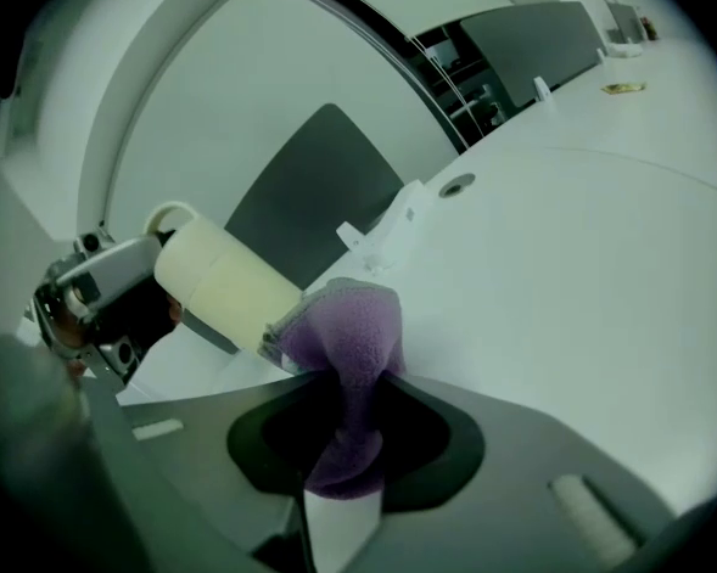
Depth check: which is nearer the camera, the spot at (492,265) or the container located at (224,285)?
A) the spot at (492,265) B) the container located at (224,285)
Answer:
B
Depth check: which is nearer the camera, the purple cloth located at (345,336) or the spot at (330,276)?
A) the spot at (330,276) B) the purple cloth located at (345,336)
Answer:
B
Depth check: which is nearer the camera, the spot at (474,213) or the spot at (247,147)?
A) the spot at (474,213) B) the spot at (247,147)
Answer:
A
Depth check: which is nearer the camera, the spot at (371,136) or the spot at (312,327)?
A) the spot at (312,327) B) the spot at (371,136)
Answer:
A
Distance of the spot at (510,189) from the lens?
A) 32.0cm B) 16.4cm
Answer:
B
